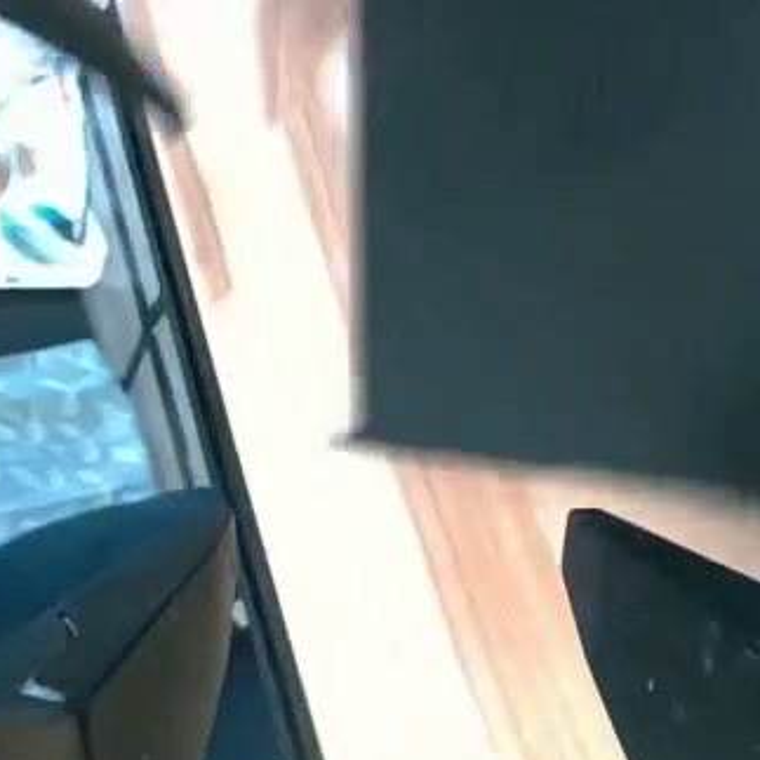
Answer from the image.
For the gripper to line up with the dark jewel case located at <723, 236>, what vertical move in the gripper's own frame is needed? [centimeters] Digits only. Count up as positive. 4.2
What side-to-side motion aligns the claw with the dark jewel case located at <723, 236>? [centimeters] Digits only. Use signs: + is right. 4.5
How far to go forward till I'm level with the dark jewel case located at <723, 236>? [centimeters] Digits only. 2.0
